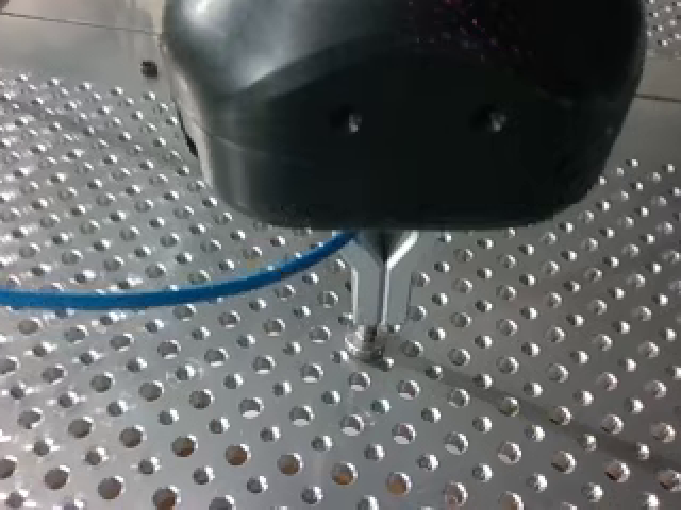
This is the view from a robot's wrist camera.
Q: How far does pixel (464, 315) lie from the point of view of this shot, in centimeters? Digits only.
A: 28.8
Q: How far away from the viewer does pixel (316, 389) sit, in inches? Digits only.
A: 10.2
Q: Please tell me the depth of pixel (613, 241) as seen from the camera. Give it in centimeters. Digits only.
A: 32.5
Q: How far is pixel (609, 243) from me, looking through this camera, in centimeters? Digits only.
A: 32.4
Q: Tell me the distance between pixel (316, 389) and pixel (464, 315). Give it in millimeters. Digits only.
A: 77
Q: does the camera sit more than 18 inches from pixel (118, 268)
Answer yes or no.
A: No
